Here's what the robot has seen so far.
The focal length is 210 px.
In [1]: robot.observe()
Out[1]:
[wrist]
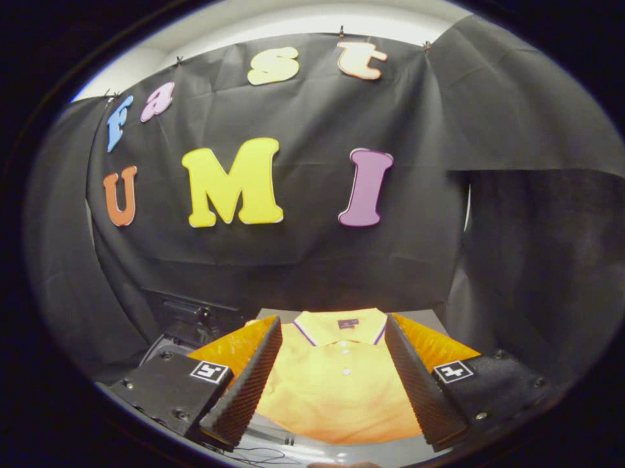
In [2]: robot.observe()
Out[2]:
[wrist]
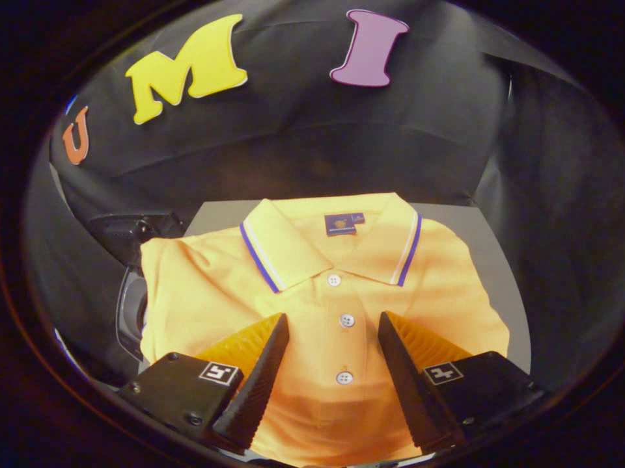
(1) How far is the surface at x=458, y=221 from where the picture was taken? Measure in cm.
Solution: 19.6 cm
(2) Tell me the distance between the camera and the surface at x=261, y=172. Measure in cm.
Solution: 56.5 cm
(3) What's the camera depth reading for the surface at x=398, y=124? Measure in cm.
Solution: 41.5 cm
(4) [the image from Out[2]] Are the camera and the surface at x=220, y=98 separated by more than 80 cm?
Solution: no
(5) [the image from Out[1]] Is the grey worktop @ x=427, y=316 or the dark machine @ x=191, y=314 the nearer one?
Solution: the grey worktop
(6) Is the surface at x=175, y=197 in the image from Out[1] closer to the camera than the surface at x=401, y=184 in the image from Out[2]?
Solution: no
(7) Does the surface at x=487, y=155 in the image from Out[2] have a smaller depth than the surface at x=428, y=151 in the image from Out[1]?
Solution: yes
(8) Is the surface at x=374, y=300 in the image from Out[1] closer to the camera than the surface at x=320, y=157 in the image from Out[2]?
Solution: no
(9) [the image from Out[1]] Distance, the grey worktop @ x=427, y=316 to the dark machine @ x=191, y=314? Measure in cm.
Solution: 54.3 cm
